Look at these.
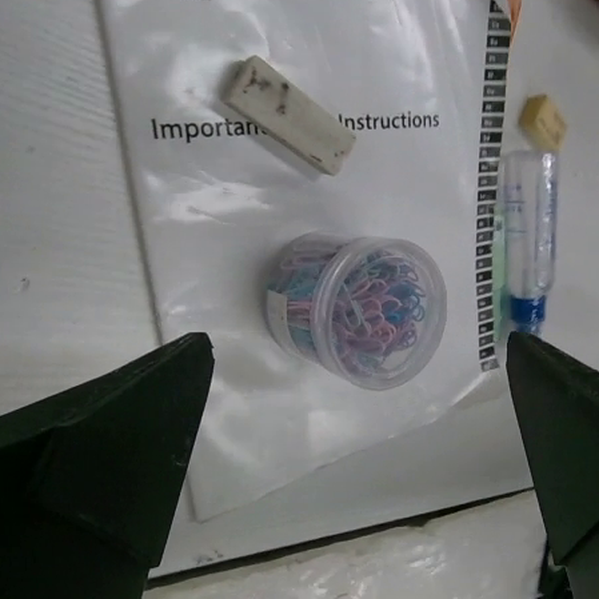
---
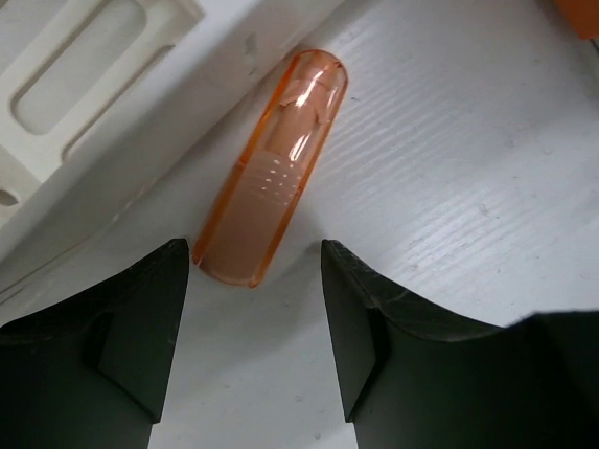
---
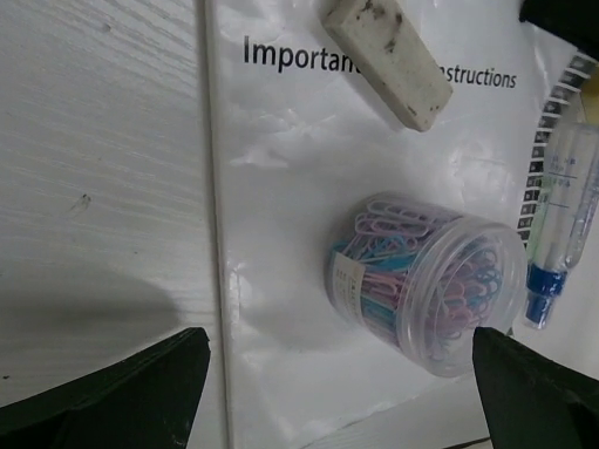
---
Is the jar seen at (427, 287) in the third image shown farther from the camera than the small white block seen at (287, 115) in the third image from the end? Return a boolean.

false

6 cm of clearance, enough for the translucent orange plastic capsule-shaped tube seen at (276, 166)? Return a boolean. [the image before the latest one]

true

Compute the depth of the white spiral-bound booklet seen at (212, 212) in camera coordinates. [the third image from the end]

20.9 cm

